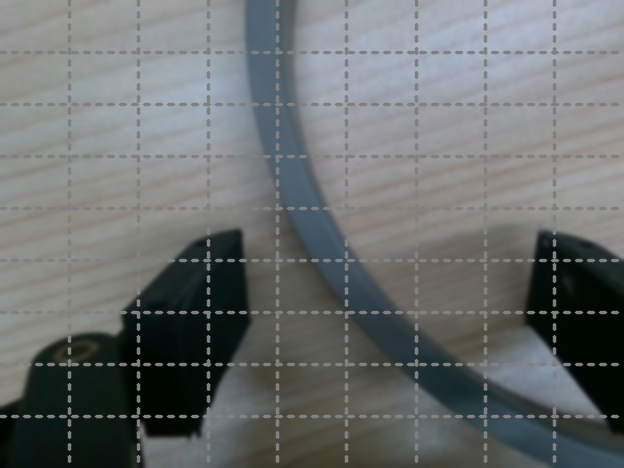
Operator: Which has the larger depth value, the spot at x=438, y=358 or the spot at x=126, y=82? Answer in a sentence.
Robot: The spot at x=126, y=82 is deeper.
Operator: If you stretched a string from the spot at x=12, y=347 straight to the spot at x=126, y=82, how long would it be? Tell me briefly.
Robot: Just about 7.3 cm.
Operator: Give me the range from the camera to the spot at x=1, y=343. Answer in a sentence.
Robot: That's 11.3 cm.
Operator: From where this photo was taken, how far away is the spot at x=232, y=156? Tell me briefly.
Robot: Looks like 10.9 cm.
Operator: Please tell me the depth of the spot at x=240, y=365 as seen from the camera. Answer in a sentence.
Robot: The spot at x=240, y=365 sits about 10.7 cm away.
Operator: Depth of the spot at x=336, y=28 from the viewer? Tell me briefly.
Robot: Estimated at 10.7 cm.
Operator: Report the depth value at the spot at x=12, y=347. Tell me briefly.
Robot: Estimated at 11.3 cm.
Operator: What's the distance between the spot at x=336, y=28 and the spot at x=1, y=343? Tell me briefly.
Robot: Roughly 11.7 cm.
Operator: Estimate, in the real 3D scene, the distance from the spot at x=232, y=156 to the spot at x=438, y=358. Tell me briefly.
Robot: Best guess: 6.8 cm.
